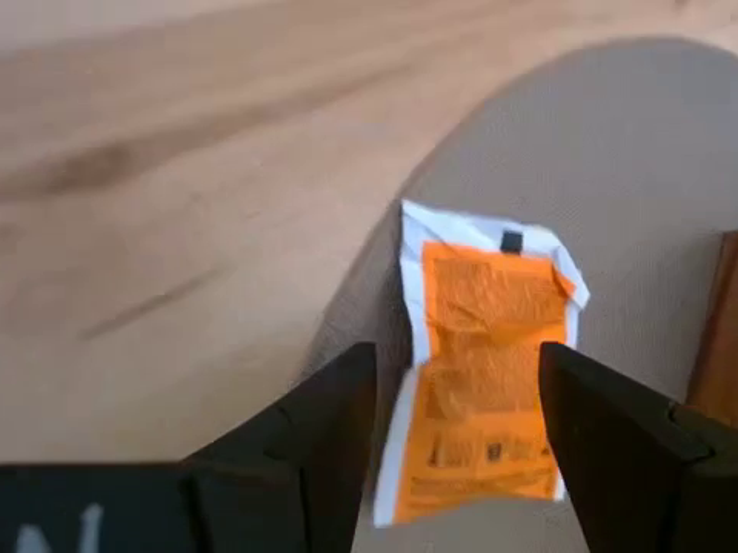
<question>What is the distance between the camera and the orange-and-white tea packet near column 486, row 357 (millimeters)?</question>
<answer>125</answer>
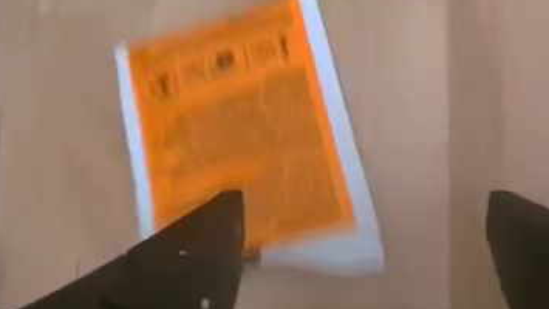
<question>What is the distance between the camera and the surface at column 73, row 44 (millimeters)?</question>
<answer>169</answer>
